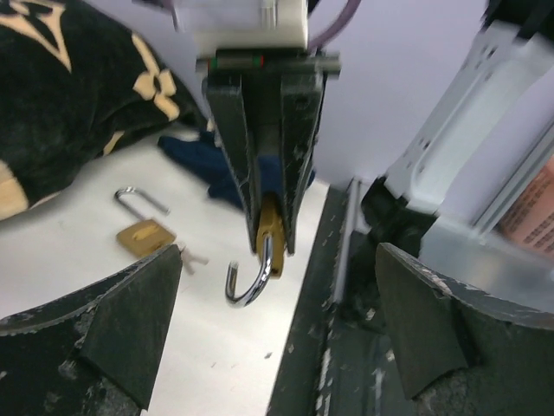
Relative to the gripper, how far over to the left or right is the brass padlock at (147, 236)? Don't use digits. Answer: left seventeen centimetres
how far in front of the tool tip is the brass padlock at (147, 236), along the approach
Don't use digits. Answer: sixteen centimetres
